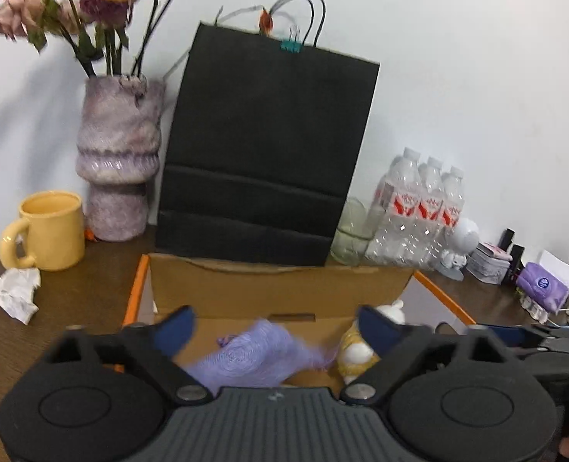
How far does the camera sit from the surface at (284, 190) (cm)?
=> 38.5 cm
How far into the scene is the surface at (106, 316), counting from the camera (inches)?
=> 9.6 in
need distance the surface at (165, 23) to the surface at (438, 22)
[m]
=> 0.510 m
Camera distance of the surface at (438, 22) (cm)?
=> 39.8 cm
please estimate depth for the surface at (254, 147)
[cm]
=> 36.0 cm
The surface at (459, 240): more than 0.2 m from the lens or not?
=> yes
